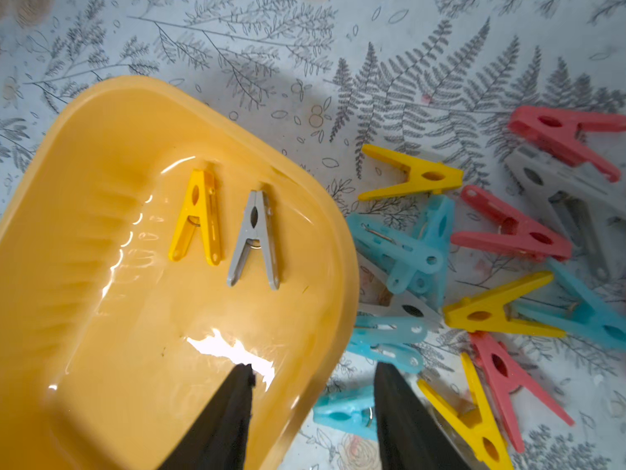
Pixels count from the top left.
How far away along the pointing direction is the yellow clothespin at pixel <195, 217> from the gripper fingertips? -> approximately 9.6 cm
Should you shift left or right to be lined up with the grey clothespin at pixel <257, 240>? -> left
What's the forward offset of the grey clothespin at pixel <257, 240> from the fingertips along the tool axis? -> approximately 8.4 cm
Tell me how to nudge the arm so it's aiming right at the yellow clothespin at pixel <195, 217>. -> left: 7.5 cm; up: 0.9 cm
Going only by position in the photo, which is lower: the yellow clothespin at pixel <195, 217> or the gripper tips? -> the gripper tips
